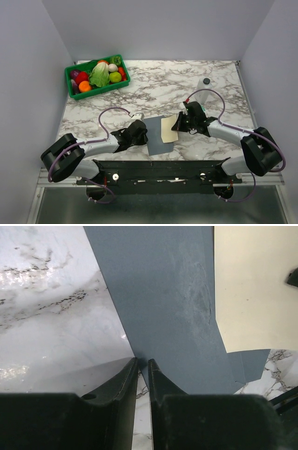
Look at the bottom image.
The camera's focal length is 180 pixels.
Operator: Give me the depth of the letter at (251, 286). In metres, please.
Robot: Around 0.167 metres
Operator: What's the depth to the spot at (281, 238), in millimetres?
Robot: Around 147 millimetres
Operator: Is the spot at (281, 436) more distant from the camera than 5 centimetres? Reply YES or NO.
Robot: NO
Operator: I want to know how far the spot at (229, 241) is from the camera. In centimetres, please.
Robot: Around 15.6 centimetres
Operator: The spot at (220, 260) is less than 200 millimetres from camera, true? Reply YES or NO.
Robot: YES
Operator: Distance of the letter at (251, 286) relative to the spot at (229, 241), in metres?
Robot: Around 0.046 metres
